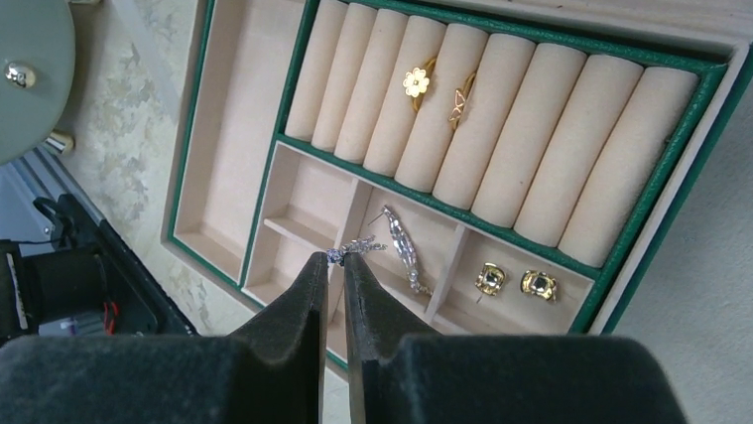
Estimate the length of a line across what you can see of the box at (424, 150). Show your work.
Actual size ~ 23.4 cm
Edges: (177, 150), (709, 152)
Apparent size = sqrt((709 - 177)**2 + (152 - 150)**2) = 532 px
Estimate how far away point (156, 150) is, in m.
0.361
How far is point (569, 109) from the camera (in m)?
0.137
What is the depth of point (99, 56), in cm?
39.7
